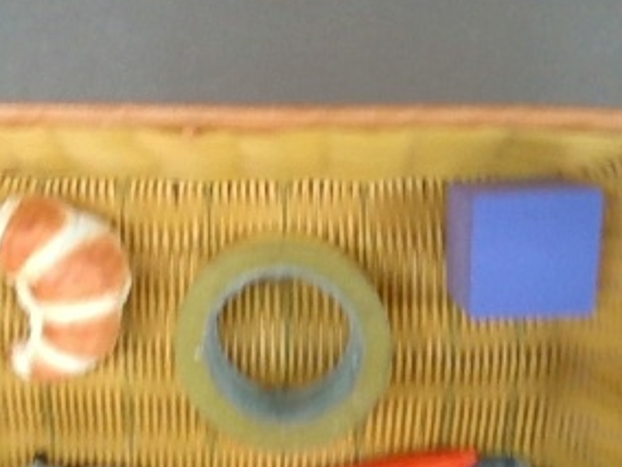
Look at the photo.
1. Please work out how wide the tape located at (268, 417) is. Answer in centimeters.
11.0 centimeters.
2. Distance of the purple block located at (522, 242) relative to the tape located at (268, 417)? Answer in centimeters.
15.5 centimeters.
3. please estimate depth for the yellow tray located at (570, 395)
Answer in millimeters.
474 millimeters.
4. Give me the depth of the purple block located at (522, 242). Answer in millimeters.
402 millimeters.
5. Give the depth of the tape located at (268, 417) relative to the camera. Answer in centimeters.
44.9 centimeters.
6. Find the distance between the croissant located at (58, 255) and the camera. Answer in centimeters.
43.1 centimeters.
